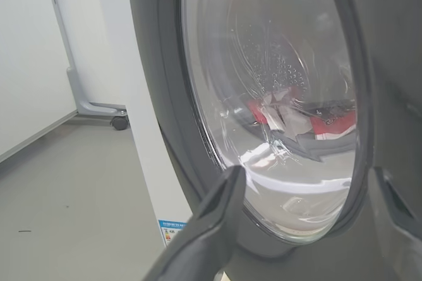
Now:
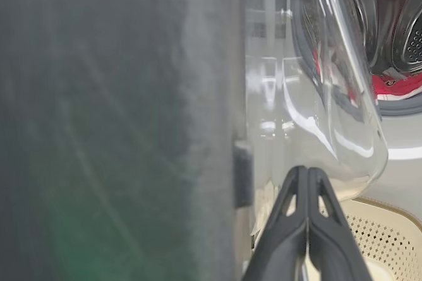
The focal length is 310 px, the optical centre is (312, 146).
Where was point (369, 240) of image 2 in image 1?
out of view
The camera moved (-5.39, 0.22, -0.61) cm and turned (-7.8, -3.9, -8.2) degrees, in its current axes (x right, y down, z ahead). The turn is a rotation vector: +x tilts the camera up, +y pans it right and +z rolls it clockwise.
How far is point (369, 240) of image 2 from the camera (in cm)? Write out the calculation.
Same point in image 1: out of view, so can't triangulate
Estimated depth ≈ 59.5 cm
